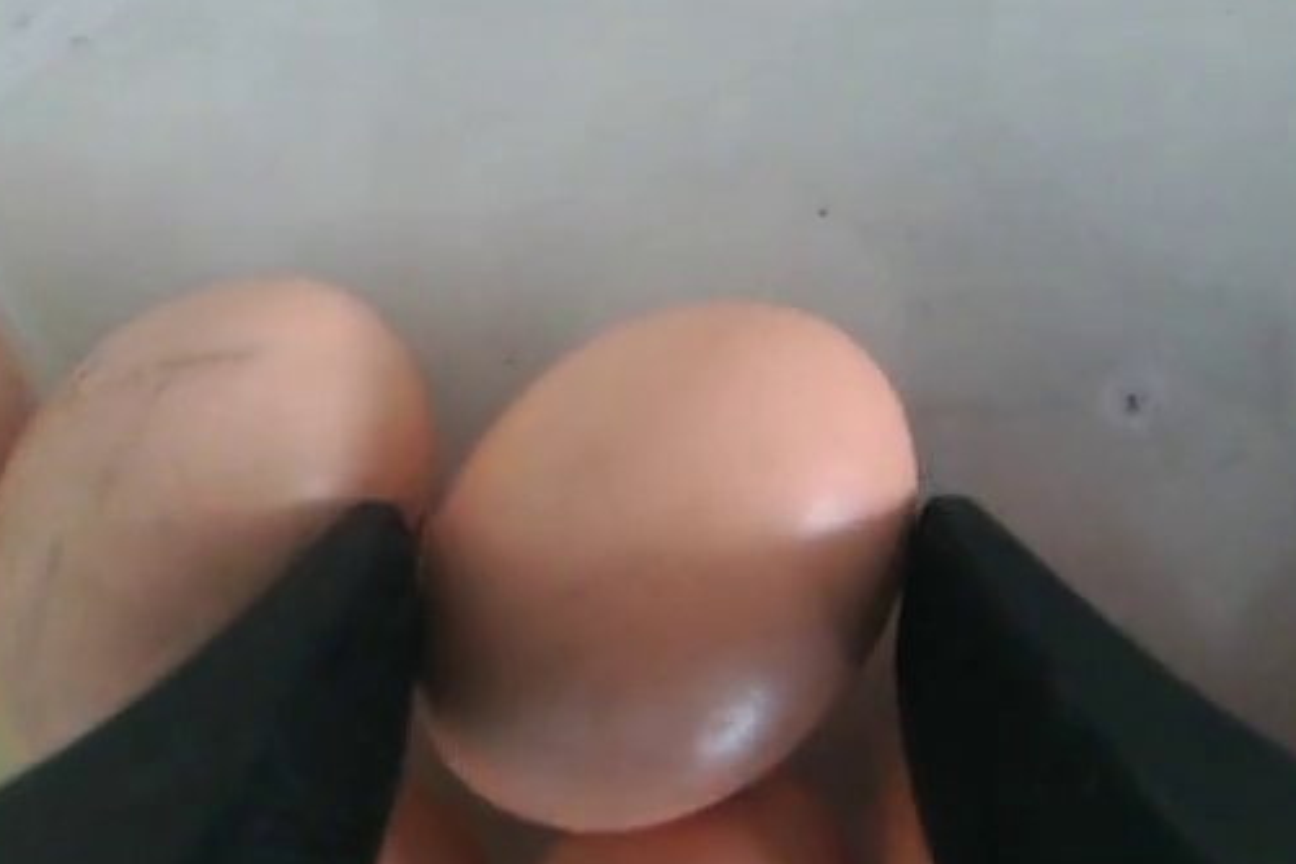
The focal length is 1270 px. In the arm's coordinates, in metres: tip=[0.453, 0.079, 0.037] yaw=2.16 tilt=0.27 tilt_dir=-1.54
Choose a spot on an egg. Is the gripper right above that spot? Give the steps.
Egg: at (671, 570)
Spot straight below the gripper: (657, 594)
Gap right in the picture ≈ 0.004 m
Gap up in the picture ≈ 0.009 m
Picture right, in the arm's axes = (cos(yaw), sin(yaw)) = (cos(2.16), sin(2.16)) = (-0.556, 0.831)
Picture up, in the arm's axes = (-sin(yaw), cos(yaw)) = (-0.831, -0.556)
Move = gap right * picture right + gap up * picture up = 0.004 * (-0.556, 0.831) + 0.009 * (-0.831, -0.556) = (-0.010, -0.002) m
New position = tip + move = (0.453, 0.079) + (-0.010, -0.002) = (0.443, 0.077) m
Distance to move = sqrt((-0.010)^2 + (-0.002)^2) = 0.010 m
Lined up (within 0.02 m)? 0.010 < 0.02, so yes
